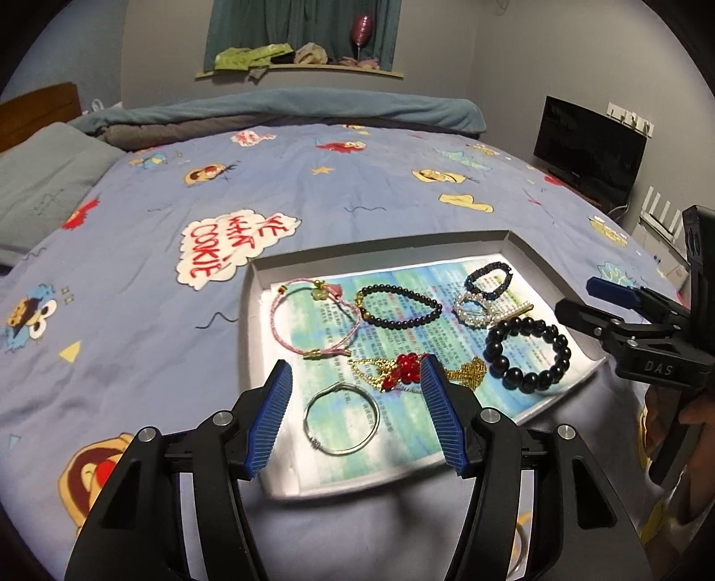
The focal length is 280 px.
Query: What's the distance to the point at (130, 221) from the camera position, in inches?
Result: 12.5 in.
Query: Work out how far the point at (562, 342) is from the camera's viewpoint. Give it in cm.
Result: 20.1 cm.
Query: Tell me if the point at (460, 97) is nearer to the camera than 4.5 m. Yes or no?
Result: Yes.
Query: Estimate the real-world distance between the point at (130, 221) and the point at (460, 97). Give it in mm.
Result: 2684 mm.
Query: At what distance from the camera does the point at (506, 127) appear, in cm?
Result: 155.2 cm.
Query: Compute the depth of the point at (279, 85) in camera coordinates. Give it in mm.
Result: 1553 mm.
